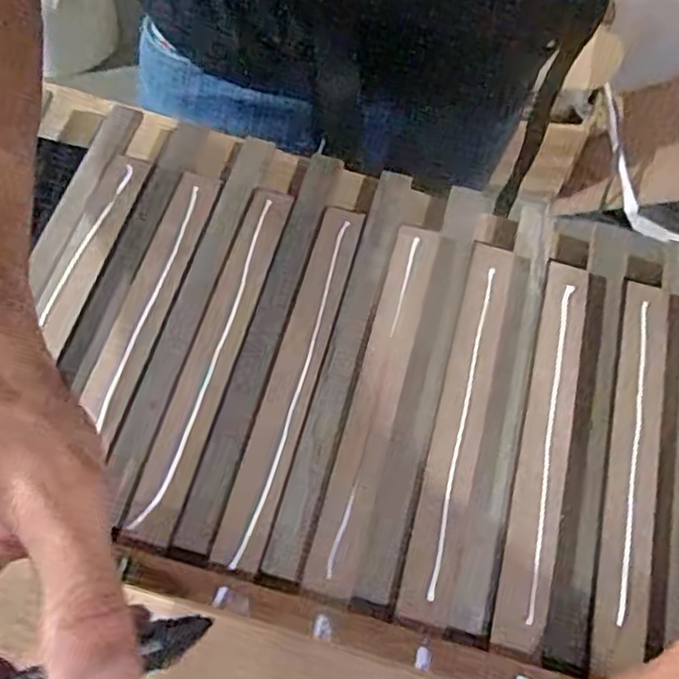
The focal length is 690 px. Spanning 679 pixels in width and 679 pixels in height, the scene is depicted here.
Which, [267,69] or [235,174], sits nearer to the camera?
[235,174]

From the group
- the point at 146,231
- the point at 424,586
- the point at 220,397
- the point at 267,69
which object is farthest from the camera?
the point at 267,69

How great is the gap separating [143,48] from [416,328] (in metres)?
0.38

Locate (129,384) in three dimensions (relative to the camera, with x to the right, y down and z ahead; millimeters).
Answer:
(-89, 19, 291)

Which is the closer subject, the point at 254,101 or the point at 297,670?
the point at 297,670

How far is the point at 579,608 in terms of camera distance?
0.26 m

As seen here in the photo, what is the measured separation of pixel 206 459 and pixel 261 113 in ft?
1.08

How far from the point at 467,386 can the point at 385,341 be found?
0.133 feet

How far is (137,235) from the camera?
325 mm

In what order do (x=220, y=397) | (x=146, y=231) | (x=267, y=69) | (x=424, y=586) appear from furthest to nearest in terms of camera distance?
(x=267, y=69), (x=146, y=231), (x=220, y=397), (x=424, y=586)

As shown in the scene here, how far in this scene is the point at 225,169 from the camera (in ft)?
1.13

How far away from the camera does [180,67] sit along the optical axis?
1.691 feet

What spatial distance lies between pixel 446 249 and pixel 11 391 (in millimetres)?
206

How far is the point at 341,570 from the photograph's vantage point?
262 mm

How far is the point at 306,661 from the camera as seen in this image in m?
0.26

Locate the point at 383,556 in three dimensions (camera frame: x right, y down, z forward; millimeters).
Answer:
(17, 84, 267)

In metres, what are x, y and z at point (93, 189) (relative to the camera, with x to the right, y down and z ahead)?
(-0.119, -0.073, 0.333)

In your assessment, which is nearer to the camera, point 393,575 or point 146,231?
point 393,575

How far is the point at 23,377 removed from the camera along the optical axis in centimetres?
20.3

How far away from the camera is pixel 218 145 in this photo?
1.165 feet

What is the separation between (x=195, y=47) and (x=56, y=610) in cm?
43.4

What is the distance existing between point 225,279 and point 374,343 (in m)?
0.07

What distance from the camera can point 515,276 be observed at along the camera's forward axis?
12.66 inches
